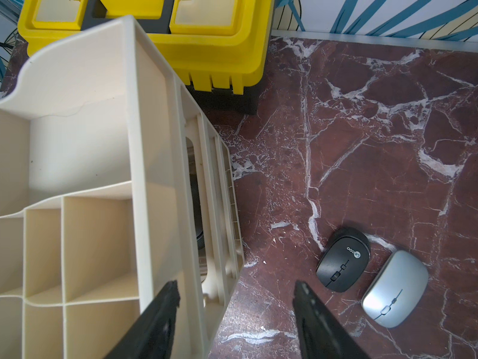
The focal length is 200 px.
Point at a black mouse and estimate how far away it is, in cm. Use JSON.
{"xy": [344, 262], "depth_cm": 31.6}
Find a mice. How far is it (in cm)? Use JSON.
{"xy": [395, 290], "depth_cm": 30.4}
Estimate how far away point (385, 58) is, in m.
0.369
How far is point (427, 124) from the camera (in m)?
0.343
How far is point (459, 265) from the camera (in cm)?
31.4
